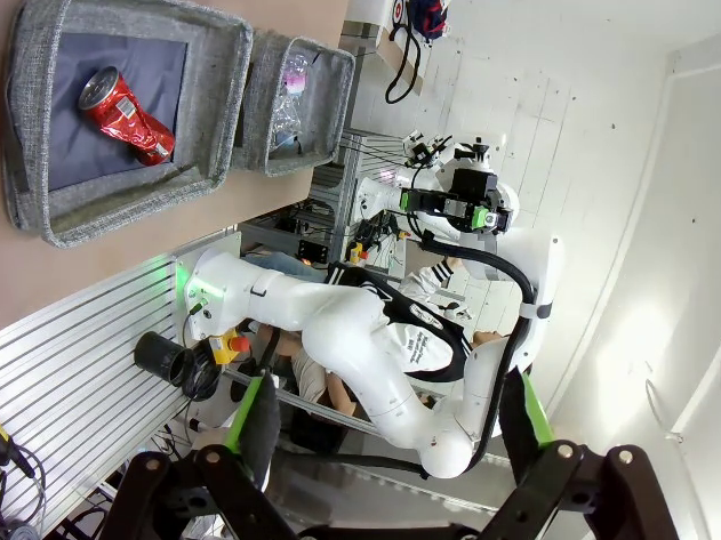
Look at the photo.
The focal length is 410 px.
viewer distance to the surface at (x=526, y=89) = 3.06 m
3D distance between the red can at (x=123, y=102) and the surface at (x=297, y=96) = 0.39 m
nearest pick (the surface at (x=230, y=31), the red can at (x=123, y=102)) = the red can at (x=123, y=102)
